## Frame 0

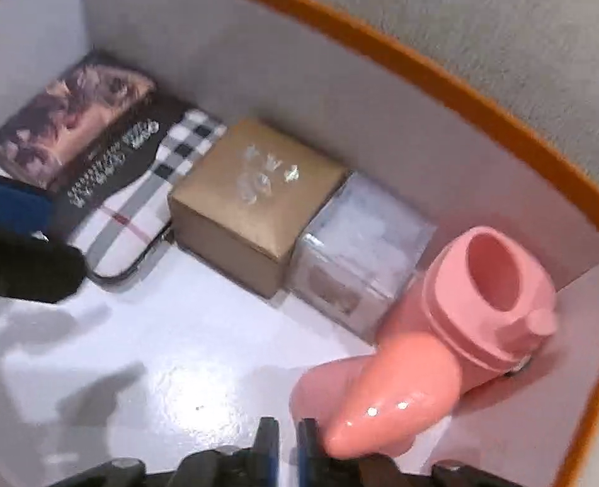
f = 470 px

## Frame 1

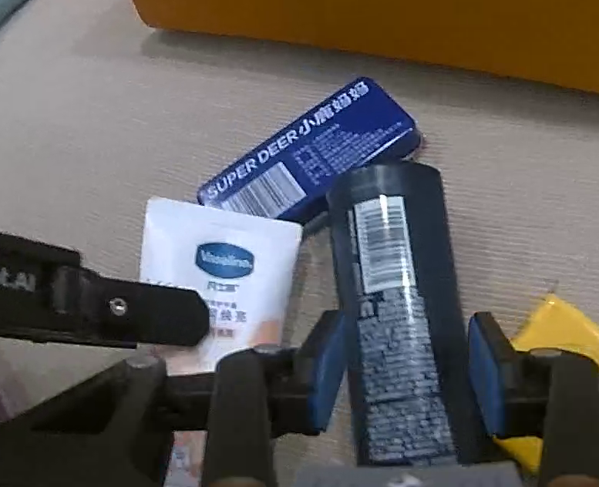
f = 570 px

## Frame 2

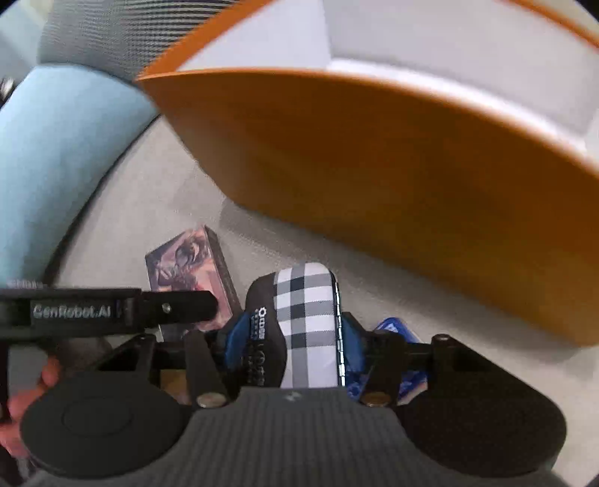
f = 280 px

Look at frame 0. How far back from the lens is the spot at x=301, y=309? Roughly 8.2 in
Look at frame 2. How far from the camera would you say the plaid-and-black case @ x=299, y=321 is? Roughly 4.6 in
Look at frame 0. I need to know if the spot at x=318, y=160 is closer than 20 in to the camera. Yep
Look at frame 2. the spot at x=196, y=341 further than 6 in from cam Nope
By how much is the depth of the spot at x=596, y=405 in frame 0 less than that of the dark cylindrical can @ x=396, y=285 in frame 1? 2.4 in
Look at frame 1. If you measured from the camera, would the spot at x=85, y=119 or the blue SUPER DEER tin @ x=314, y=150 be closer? The blue SUPER DEER tin @ x=314, y=150
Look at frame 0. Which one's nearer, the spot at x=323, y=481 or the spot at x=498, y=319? The spot at x=323, y=481
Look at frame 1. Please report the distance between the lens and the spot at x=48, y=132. Roughly 12.2 in
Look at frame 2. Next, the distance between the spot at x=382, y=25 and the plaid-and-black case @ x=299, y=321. Roughly 9.7 in
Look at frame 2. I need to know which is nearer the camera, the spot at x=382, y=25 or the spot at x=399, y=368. The spot at x=399, y=368
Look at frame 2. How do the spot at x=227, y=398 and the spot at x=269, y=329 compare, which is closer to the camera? The spot at x=227, y=398
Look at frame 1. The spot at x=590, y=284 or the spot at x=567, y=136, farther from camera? The spot at x=567, y=136
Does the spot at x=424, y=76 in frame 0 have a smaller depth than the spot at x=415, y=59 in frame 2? Yep
